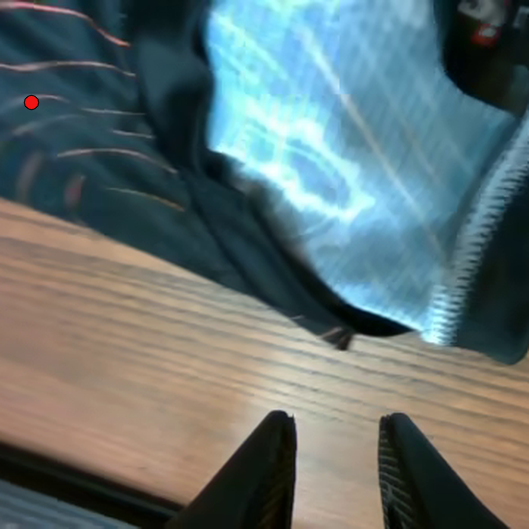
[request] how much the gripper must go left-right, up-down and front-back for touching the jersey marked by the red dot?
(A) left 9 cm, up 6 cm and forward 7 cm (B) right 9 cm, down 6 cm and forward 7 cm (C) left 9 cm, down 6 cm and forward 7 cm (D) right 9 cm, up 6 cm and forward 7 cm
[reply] A
